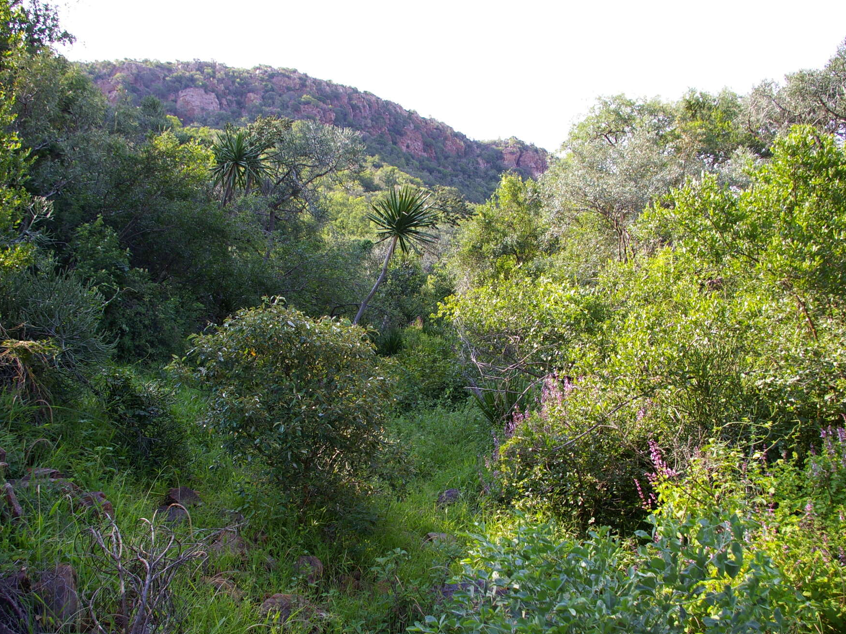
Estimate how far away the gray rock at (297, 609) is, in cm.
289.6
